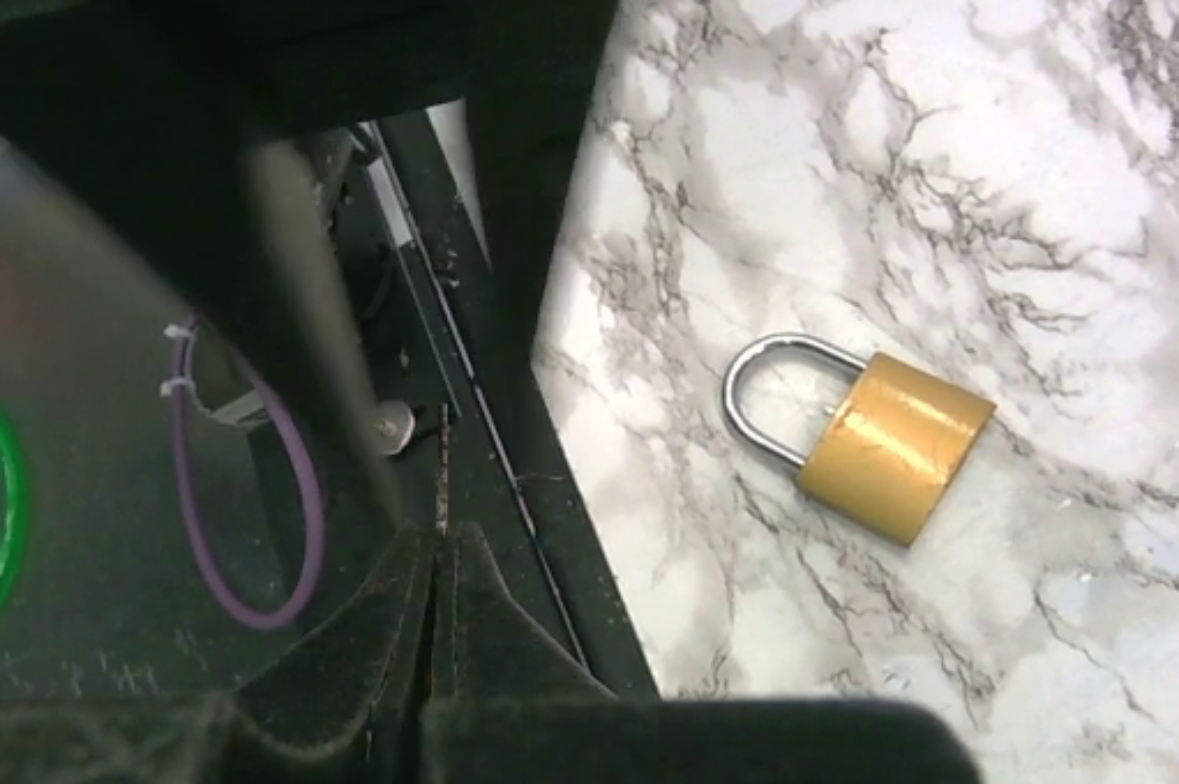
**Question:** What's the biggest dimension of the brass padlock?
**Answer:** 100 millimeters

